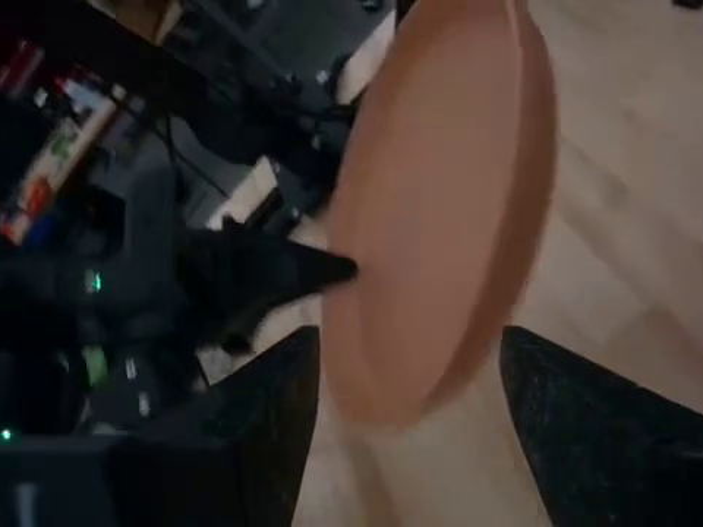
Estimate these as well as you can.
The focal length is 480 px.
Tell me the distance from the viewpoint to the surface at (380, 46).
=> Roughly 25.9 inches.
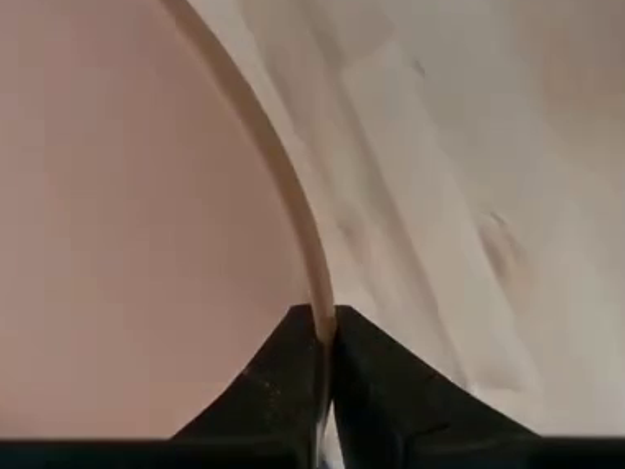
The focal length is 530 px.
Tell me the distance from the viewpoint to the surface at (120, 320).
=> Roughly 5.4 inches.
